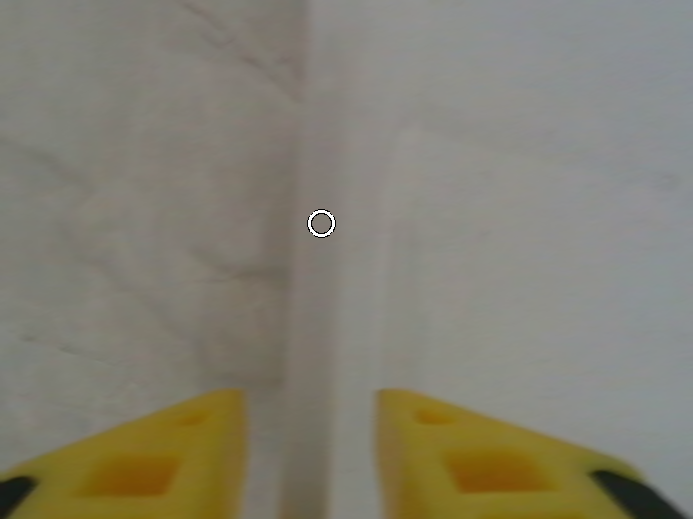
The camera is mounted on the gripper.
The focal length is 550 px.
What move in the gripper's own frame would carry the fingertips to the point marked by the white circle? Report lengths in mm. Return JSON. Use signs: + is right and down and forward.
{"right_mm": 3, "down_mm": -14, "forward_mm": 45}

